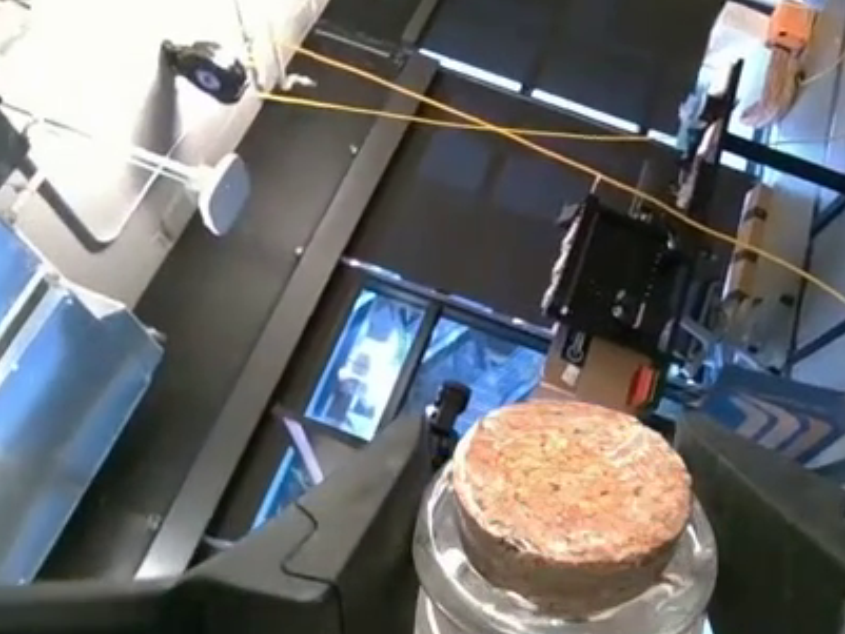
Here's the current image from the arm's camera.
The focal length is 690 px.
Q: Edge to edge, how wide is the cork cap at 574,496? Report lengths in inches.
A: 1.2 in
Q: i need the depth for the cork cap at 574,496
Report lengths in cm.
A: 9.0 cm
